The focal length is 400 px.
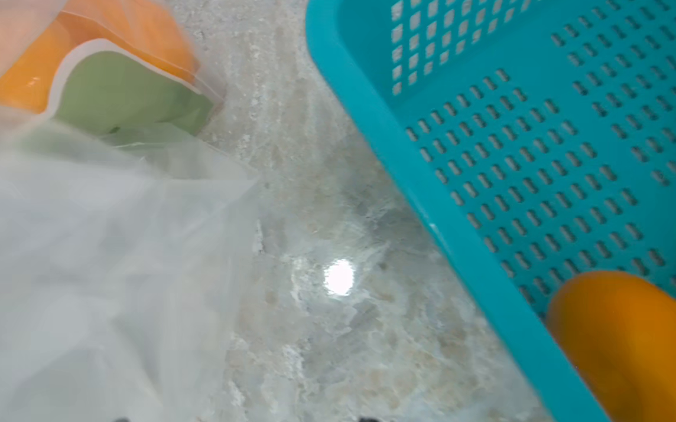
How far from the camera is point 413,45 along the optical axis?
23.8 cm

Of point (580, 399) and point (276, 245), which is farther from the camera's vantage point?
point (276, 245)

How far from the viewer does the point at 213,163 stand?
26.8cm

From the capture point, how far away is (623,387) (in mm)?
179

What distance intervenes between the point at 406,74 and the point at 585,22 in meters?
0.12

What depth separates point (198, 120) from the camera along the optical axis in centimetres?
26.1

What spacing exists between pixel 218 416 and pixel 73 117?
0.601 ft

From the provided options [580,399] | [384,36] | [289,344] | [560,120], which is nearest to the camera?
[580,399]

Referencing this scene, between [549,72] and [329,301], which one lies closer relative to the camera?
[329,301]

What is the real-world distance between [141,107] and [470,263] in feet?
0.60

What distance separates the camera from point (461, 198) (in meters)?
0.26

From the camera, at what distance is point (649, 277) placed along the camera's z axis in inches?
9.95

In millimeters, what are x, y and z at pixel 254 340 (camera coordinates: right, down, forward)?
(-54, 77, 246)

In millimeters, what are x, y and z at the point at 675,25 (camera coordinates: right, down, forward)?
(191, -101, 282)

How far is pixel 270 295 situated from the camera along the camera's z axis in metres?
0.25

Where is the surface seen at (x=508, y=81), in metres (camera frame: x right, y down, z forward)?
(0.102, -0.076, 0.278)

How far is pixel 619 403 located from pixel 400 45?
17.9cm

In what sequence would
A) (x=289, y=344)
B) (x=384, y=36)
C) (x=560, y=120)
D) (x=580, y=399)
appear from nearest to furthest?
(x=580, y=399)
(x=384, y=36)
(x=289, y=344)
(x=560, y=120)

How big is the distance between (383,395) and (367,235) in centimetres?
8.9

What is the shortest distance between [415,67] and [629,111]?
0.12 m

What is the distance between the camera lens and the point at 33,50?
143 millimetres

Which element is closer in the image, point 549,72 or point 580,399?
point 580,399

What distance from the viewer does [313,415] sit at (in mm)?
238
